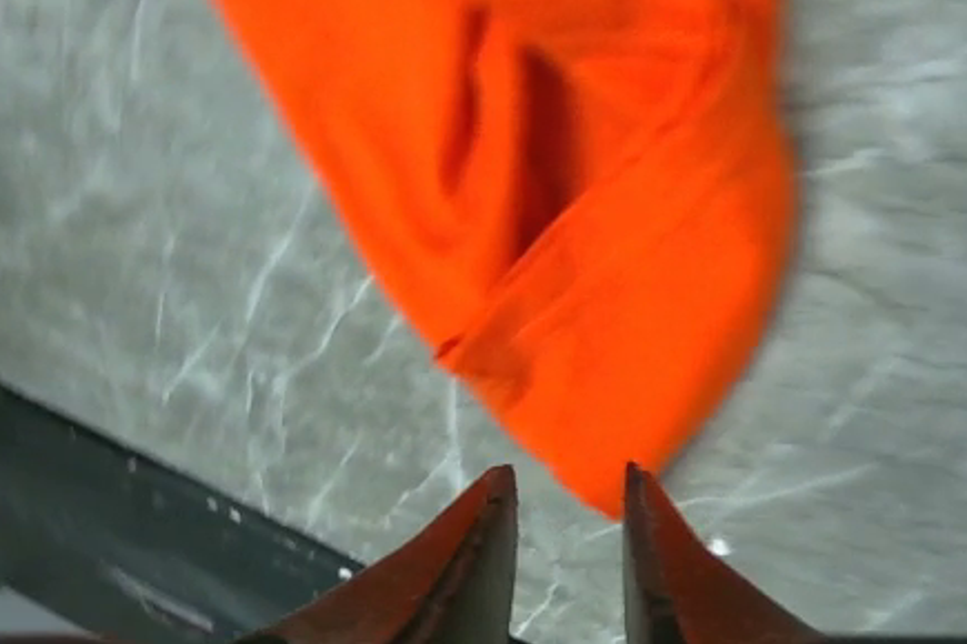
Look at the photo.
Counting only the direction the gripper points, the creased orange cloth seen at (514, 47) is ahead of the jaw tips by 103 mm.
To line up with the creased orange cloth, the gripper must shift left.
